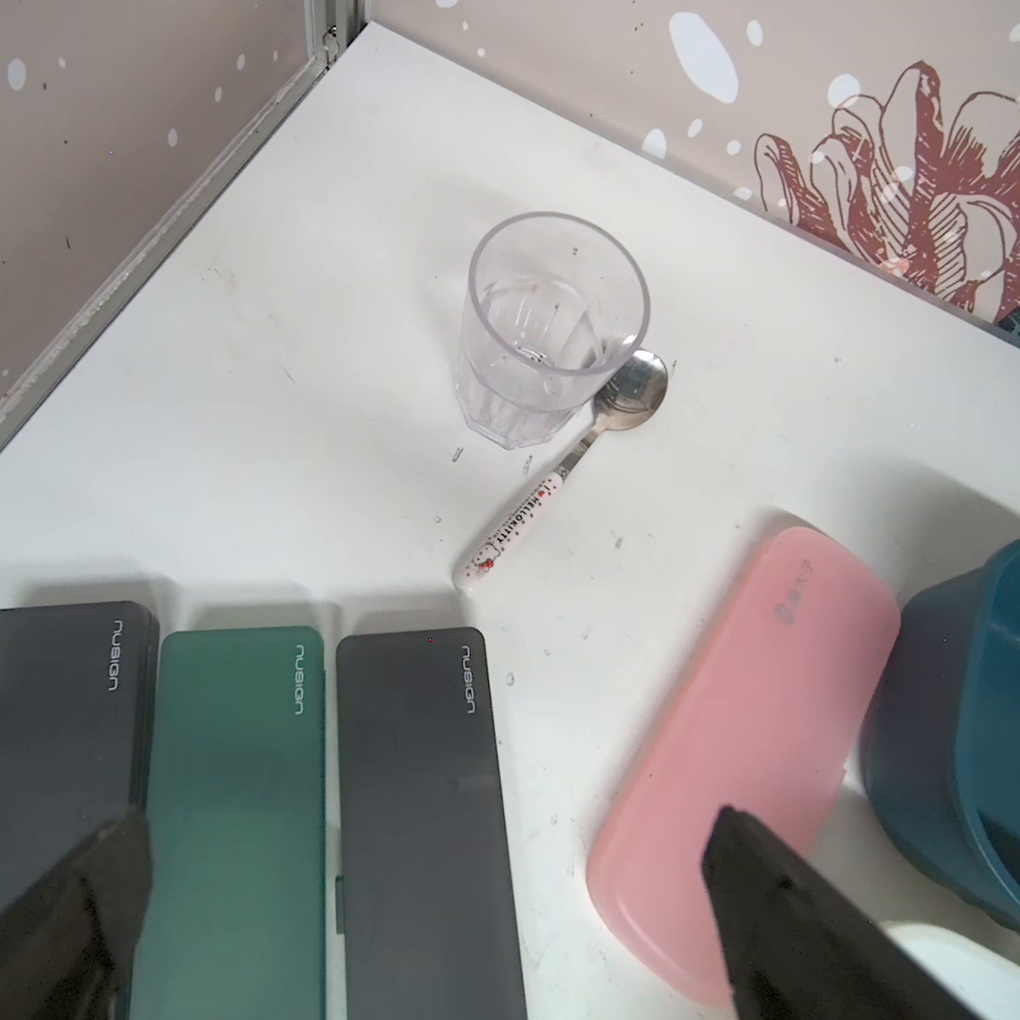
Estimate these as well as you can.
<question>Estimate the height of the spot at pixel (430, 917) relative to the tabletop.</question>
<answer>2.4 centimetres.</answer>
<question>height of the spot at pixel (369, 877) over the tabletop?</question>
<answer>2.3 centimetres.</answer>
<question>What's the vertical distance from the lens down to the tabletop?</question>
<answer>30.0 centimetres.</answer>
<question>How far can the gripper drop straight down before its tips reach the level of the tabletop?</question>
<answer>19.4 centimetres.</answer>
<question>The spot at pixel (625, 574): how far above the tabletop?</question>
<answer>0.0 centimetres.</answer>
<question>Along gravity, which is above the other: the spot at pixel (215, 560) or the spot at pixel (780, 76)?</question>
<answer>The spot at pixel (780, 76).</answer>
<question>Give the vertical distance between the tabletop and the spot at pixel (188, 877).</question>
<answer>2.6 centimetres.</answer>
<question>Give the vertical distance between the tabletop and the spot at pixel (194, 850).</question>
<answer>2.7 centimetres.</answer>
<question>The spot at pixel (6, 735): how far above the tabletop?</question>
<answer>2.7 centimetres.</answer>
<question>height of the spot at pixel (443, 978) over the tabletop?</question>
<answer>2.4 centimetres.</answer>
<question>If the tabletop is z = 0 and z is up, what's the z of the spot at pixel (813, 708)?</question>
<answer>1.7 centimetres.</answer>
